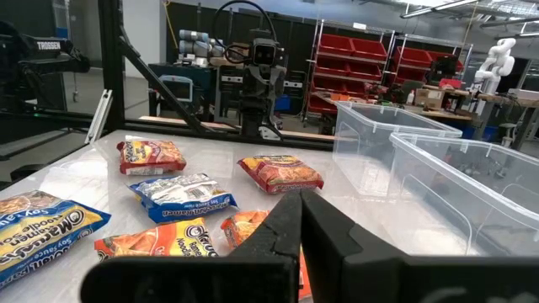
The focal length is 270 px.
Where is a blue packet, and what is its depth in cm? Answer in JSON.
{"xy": [184, 197], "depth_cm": 38.5}
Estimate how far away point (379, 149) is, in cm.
48.5
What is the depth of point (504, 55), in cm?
273.8
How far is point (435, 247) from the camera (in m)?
0.311
